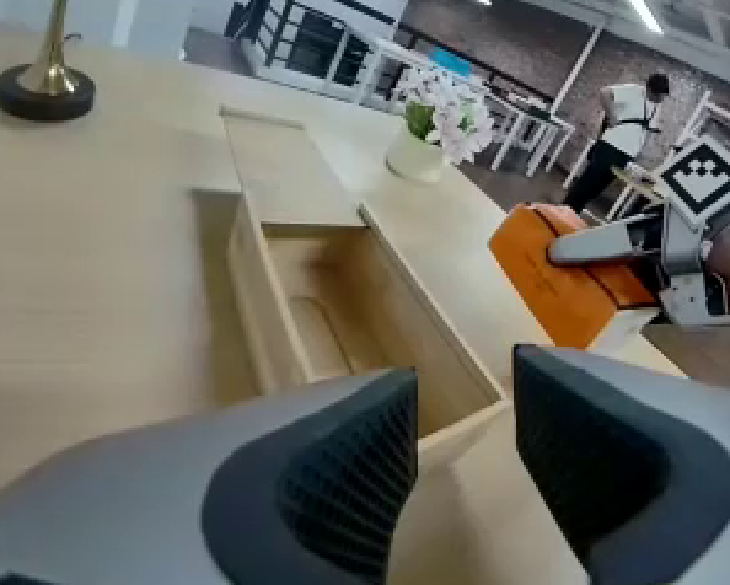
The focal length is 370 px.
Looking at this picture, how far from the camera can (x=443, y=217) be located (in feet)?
1.969

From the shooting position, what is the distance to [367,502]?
0.333ft

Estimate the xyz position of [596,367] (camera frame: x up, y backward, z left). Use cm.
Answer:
(-2.4, -9.1, -6.1)

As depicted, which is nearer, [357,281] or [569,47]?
[357,281]

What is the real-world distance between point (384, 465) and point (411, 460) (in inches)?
0.68

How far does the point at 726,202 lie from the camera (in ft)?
0.636

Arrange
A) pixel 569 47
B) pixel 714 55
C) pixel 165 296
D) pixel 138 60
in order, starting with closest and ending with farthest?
pixel 165 296 → pixel 138 60 → pixel 714 55 → pixel 569 47

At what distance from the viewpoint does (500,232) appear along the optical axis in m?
0.360

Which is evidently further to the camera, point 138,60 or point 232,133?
point 138,60

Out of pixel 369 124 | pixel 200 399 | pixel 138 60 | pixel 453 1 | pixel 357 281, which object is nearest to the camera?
pixel 200 399

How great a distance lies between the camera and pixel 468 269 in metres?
0.507

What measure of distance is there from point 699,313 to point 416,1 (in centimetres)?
621.1

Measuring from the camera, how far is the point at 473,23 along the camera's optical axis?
4.445m

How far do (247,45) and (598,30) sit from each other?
4571 mm

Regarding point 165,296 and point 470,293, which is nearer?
point 165,296

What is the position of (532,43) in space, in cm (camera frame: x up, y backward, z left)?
(352.8, -410.5, -231.4)

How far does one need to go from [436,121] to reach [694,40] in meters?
4.928

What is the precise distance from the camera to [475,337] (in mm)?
406

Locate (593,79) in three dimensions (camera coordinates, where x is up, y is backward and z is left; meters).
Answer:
(2.754, -3.750, -3.023)

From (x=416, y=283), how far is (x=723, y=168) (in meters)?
0.272

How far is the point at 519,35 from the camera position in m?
4.177

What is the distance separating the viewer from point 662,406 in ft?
0.216

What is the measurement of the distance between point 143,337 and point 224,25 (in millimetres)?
5616
